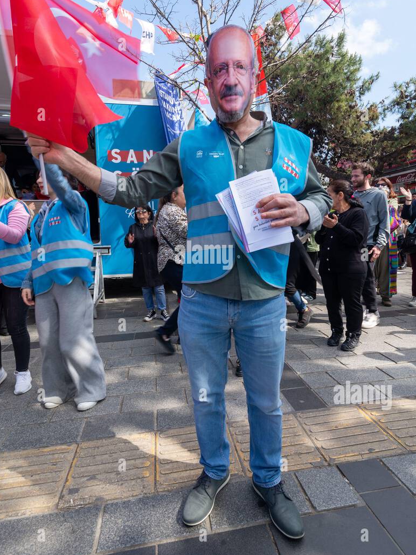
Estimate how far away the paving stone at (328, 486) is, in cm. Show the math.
Opposite edges: (297, 473), (360, 501)
Actual size ≈ 38.4 cm
Apparent size = √((360 − 297)² + (501 − 473)²) = 69 px
Focal length ≈ 370 px
Distance = focal length × actual size ÷ apparent size = 370 × 38.4 ÷ 69 = 205.9 cm
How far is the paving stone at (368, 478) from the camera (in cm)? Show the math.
Opposite edges: (338, 466), (398, 484)
Actual size ≈ 36.4 cm
Apparent size = √((398 − 338)² + (484 − 466)²) = 63 px
Distance = focal length × actual size ÷ apparent size = 370 × 36.4 ÷ 63 = 213.8 cm
